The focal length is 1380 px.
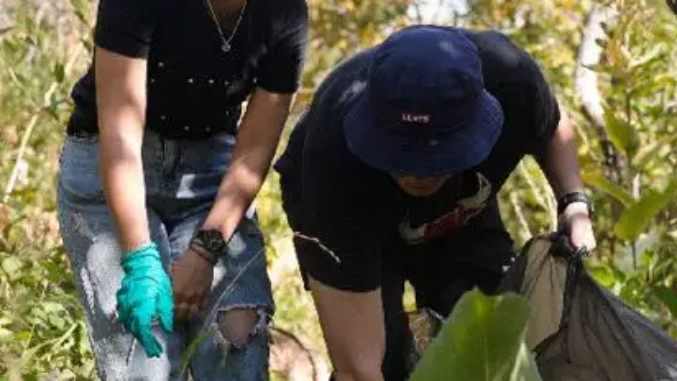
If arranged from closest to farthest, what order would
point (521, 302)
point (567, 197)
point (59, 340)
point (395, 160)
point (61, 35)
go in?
point (521, 302)
point (395, 160)
point (567, 197)
point (59, 340)
point (61, 35)

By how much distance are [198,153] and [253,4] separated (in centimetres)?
37

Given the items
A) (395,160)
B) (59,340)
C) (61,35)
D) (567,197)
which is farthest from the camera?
(61,35)

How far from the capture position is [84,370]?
398 cm

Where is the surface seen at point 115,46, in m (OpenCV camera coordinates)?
(-0.46, -0.29, 2.83)

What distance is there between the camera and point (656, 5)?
8.63 m

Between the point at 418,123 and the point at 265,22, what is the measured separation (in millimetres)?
633

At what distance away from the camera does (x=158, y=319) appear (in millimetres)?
2940

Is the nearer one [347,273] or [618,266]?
[347,273]

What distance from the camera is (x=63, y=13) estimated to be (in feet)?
37.0

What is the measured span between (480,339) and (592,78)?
4.51 m

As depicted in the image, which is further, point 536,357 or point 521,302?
point 536,357

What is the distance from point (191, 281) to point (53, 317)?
1315mm

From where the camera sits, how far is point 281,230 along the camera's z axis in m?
6.85

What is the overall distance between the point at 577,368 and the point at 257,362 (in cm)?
71

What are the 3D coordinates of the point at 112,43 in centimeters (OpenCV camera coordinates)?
(-46, -30, 283)

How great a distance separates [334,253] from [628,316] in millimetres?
670

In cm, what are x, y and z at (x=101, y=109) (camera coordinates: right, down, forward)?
(-50, -17, 288)

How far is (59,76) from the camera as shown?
498 cm

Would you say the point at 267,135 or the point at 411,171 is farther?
the point at 267,135

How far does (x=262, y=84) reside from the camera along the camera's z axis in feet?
10.2

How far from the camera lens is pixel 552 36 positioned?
9.02m

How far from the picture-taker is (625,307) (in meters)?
2.97
